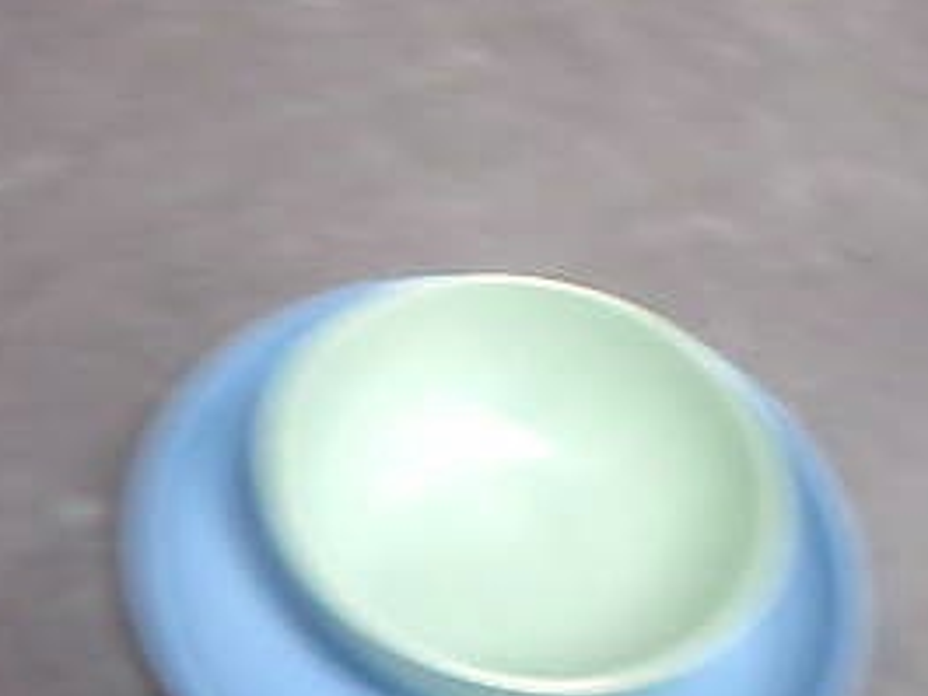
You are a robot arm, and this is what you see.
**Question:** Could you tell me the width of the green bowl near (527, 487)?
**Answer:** Best guess: 13.9 cm.

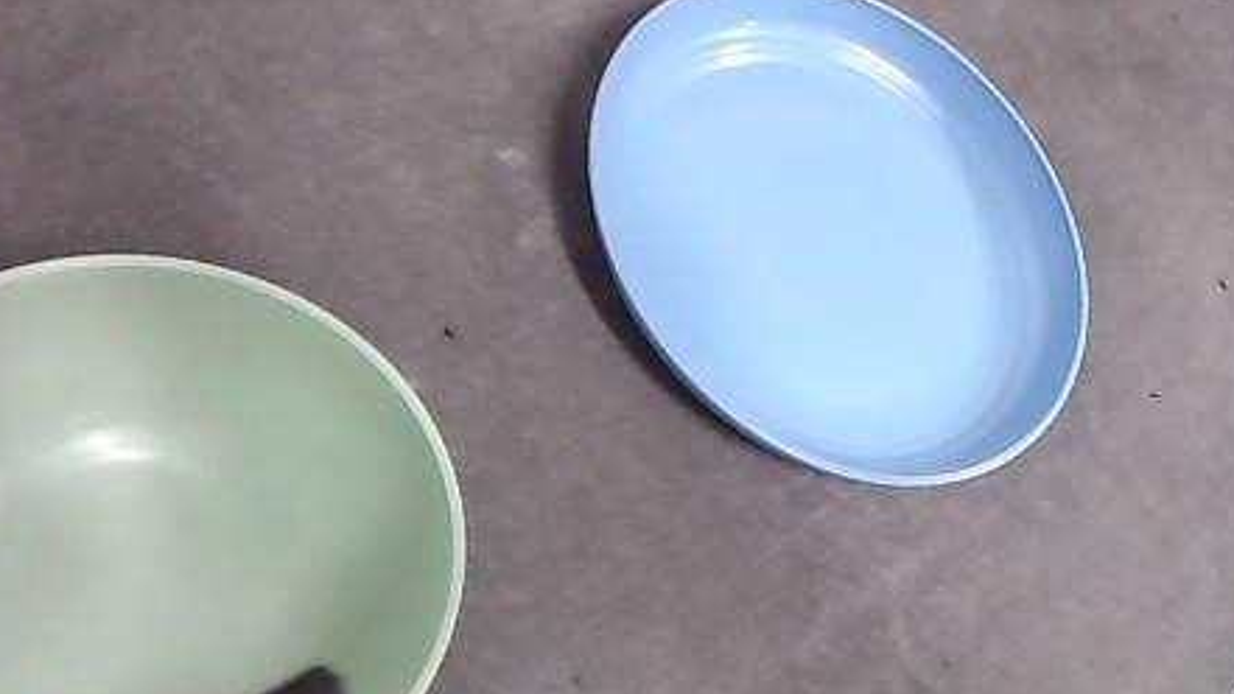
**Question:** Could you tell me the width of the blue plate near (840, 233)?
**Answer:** Best guess: 19.8 cm.

